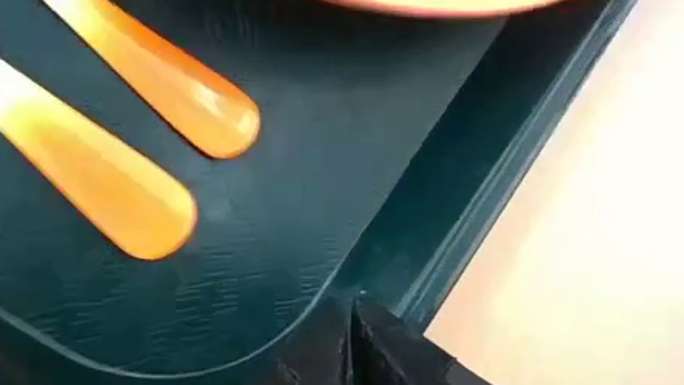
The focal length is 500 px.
Query: Looking at this photo, what's the depth of pixel (230, 273)?
Result: I'd say 13.7 cm.
Query: What's the distance to pixel (83, 60) from the camera position?
Result: Maybe 12.3 cm.
Query: Pixel (153, 57) — depth?
Result: I'd estimate 12.9 cm.
Query: I'd like to know the distance between pixel (103, 282) and pixel (153, 57).
Result: Straight line: 6.0 cm.
Query: If I'm looking through this camera, how far away is pixel (558, 46)?
Result: Pixel (558, 46) sits about 15.7 cm away.
Query: What distance is pixel (103, 282) from the camera at?
Result: Roughly 12.5 cm.
Query: Would you say pixel (187, 274) sits under 6 cm away from the camera? True or false?
Result: false
Query: pixel (71, 28) further than 30 cm from cam
True or false?
Result: false
